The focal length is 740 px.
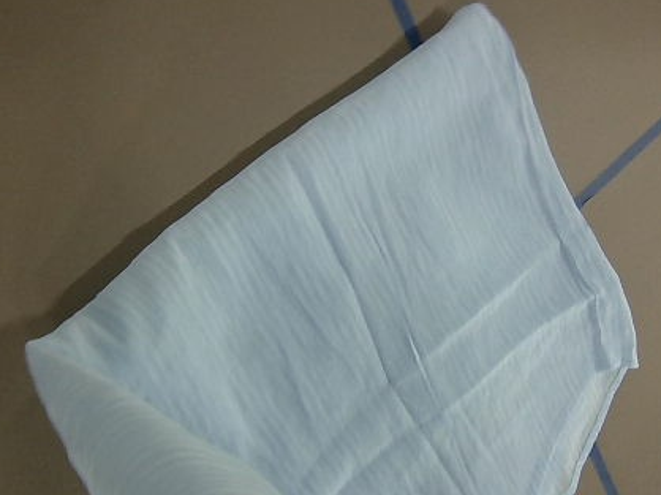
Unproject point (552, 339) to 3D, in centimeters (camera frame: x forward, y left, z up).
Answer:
(51.5, -15.5, -6.4)

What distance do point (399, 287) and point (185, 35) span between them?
0.617 feet

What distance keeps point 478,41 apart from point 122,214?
0.798ft

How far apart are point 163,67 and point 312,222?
11.4cm

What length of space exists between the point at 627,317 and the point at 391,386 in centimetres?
21.5

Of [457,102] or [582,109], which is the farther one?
[582,109]

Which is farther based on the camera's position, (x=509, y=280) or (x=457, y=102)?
(x=509, y=280)

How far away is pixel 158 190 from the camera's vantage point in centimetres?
36.7

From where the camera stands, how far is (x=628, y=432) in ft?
1.883

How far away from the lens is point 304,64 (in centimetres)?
40.8

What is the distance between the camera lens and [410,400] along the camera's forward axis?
0.455m

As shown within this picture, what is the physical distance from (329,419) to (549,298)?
187 millimetres

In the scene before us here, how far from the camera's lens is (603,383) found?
546 millimetres

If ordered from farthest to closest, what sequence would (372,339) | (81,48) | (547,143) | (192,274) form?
1. (547,143)
2. (372,339)
3. (192,274)
4. (81,48)

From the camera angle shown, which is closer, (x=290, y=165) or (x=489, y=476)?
(x=290, y=165)

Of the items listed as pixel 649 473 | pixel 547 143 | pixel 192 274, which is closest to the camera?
pixel 192 274

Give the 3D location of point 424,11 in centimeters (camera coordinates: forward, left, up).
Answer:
(45.0, -5.6, 13.9)

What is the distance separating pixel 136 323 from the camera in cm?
35.3

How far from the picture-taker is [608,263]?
540 millimetres

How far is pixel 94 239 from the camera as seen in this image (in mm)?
351

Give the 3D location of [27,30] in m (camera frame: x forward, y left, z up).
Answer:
(0.332, 0.136, 0.097)

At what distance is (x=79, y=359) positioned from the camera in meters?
0.334

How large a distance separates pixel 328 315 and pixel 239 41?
156mm
